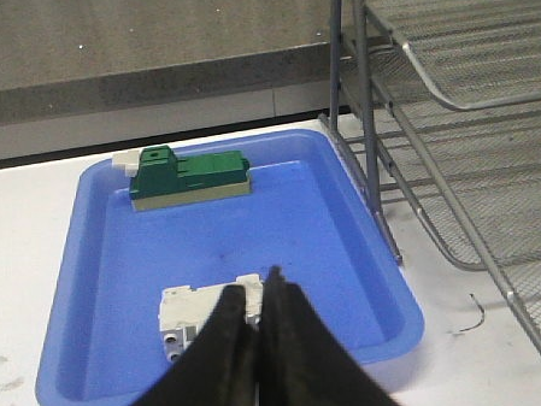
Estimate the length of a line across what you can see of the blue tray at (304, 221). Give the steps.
Physical size ≈ 25.7 cm
Opposite edges: (55, 297), (378, 233)
Apparent size = √((378 - 55)² + (297 - 233)²) = 329 px
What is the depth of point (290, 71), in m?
0.69
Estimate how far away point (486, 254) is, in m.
0.34
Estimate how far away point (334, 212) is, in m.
0.54
